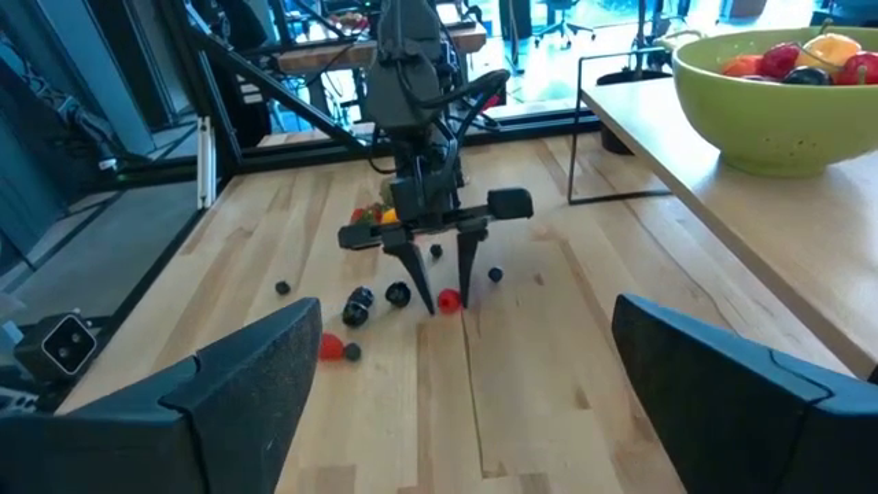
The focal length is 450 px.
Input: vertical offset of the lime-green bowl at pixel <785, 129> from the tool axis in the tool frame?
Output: up: 3.1 cm
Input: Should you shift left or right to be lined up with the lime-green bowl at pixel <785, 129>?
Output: right
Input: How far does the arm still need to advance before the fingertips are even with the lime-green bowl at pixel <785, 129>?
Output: 15.9 cm
